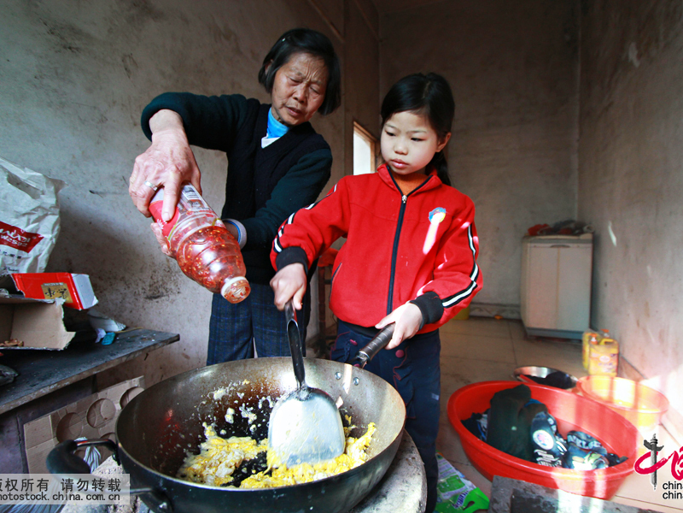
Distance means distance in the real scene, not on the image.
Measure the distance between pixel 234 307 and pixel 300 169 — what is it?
50 centimetres

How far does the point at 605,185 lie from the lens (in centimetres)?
281

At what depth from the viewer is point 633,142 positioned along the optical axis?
2207mm

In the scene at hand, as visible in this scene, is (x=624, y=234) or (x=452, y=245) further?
(x=624, y=234)

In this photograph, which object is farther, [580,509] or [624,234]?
[624,234]

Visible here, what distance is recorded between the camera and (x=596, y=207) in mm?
3111

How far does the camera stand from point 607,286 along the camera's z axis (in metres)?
2.79

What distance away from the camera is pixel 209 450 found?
2.20 ft

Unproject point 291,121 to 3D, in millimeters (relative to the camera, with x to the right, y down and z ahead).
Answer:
(-158, -432, 1074)

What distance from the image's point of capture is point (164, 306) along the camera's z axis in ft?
5.64

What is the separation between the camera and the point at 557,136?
396 centimetres

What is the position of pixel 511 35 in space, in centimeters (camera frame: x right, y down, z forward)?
(218, -282, 414)

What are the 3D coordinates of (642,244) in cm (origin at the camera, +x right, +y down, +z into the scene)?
(197, -8, 208)

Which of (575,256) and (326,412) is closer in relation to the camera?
(326,412)

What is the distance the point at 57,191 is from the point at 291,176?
67 cm

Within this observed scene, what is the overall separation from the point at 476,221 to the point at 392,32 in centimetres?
298

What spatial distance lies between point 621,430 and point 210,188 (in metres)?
2.41

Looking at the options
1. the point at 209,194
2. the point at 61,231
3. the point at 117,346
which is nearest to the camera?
the point at 117,346

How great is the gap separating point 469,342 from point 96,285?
2.97 m

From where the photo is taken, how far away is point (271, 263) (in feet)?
3.33

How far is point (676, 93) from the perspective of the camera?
5.50 feet

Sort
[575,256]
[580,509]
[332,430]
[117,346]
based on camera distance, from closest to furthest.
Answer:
1. [332,430]
2. [580,509]
3. [117,346]
4. [575,256]

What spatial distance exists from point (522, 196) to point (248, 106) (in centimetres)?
400
